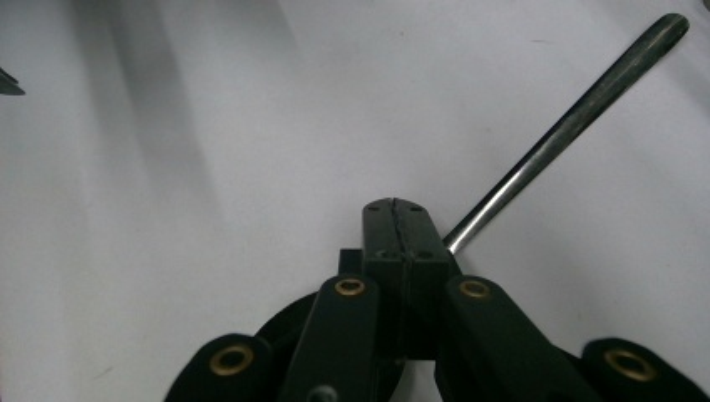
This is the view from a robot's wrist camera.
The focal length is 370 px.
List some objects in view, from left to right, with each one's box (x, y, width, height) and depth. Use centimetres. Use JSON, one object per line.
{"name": "black plastic part", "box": [278, 275, 102, 127], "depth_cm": 6.2}
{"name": "black plastic part", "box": [435, 276, 166, 126], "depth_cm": 6.4}
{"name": "black plastic part", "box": [581, 338, 129, 64], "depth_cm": 6.1}

